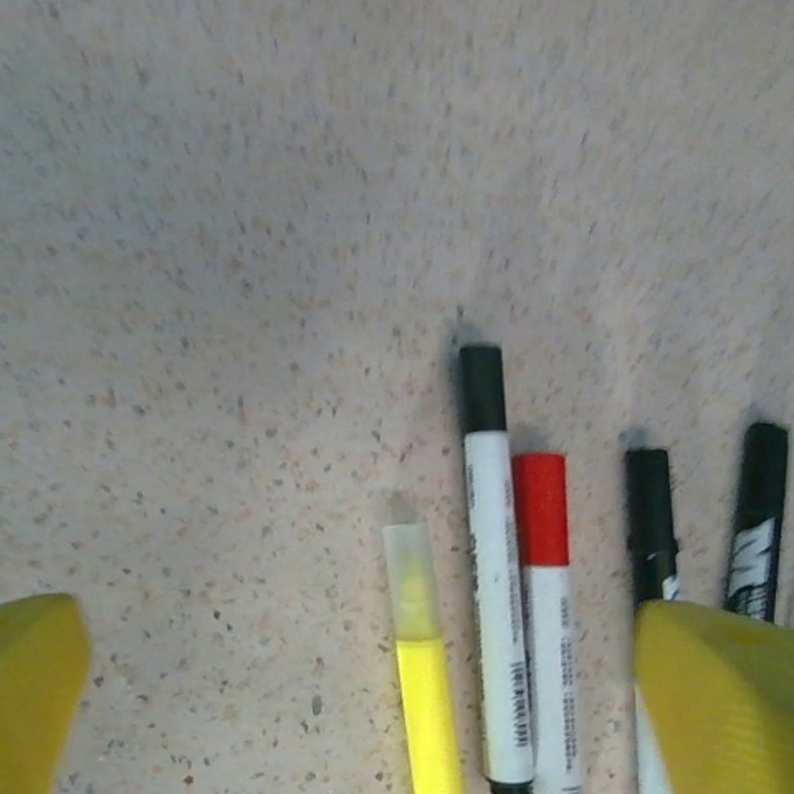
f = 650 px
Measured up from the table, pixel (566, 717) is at 0.6 inches.
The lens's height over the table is 8.1 inches.
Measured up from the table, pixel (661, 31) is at 0.0 inches.
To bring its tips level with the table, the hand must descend 4.4 inches.
